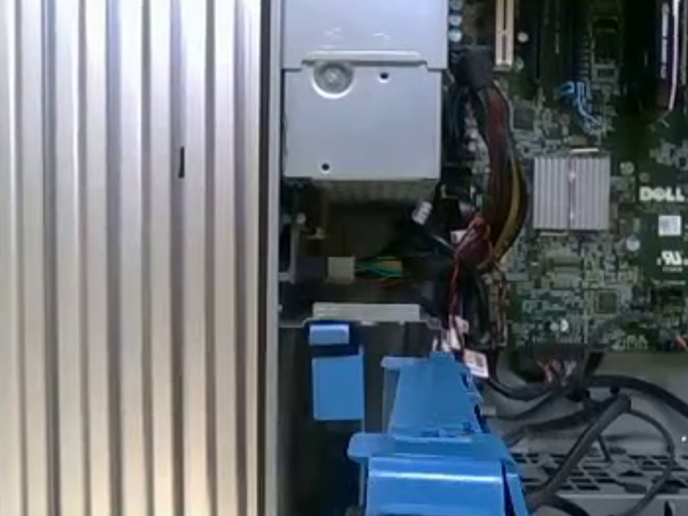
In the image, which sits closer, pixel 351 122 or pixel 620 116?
pixel 351 122

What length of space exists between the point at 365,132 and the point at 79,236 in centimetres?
23.4

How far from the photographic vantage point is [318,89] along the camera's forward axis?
1.017 ft

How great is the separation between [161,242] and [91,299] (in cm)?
5.4

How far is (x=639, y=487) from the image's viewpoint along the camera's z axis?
38.2 cm

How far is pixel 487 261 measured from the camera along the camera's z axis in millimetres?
398

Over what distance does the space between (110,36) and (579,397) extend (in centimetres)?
34.9

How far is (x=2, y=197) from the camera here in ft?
1.534

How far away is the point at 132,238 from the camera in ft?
1.540

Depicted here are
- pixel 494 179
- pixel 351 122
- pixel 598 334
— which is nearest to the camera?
pixel 351 122

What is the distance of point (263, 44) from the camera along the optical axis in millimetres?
312

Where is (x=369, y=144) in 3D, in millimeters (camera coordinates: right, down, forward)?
(10, -44, 308)

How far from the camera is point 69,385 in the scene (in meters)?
0.468

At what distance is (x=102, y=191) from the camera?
470mm

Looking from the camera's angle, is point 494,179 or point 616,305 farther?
point 616,305

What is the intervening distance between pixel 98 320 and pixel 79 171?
9.0 centimetres

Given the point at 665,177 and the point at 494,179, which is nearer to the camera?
the point at 494,179

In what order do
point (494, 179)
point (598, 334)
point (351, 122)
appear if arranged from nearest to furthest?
point (351, 122), point (494, 179), point (598, 334)

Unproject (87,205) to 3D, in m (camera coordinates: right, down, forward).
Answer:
(-0.153, -0.031, 0.469)

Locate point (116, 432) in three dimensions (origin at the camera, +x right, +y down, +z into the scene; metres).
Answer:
(-0.138, 0.106, 0.468)

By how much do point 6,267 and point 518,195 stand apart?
11.84 inches

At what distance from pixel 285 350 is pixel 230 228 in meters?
0.158

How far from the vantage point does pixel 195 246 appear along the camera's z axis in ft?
1.541
